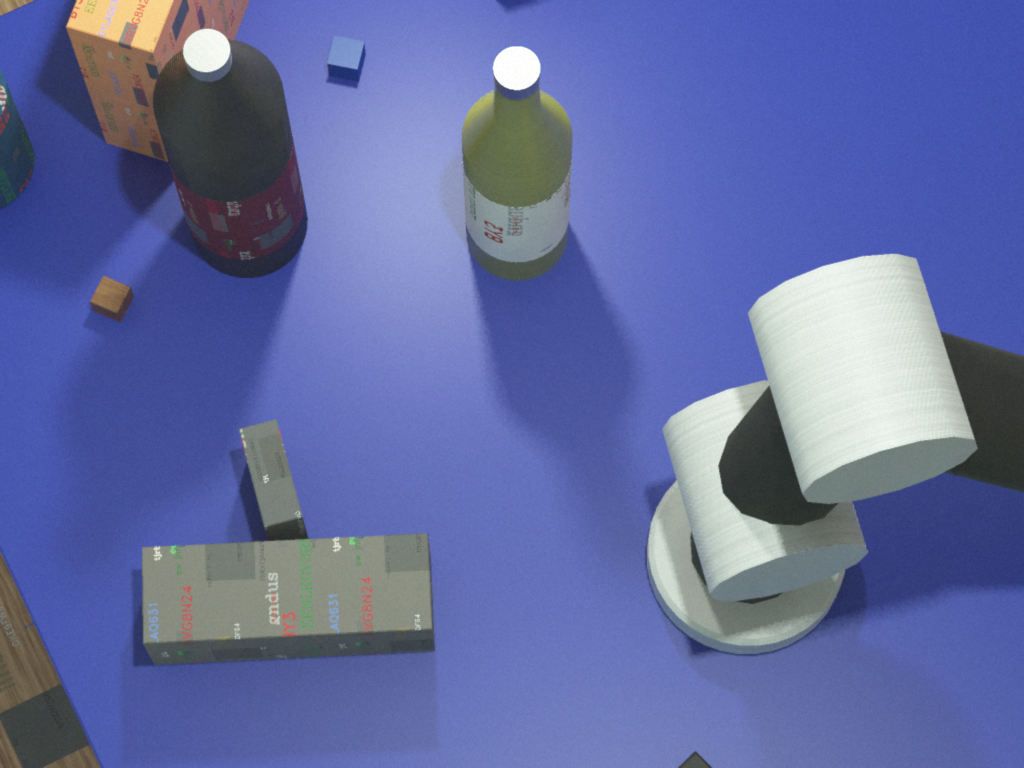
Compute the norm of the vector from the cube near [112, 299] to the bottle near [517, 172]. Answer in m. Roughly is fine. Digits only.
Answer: 0.3
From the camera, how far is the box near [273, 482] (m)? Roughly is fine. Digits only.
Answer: 2.1
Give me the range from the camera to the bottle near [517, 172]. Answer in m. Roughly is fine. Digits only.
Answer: 2.0
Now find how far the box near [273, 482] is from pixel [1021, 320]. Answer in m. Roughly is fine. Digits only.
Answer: 0.6
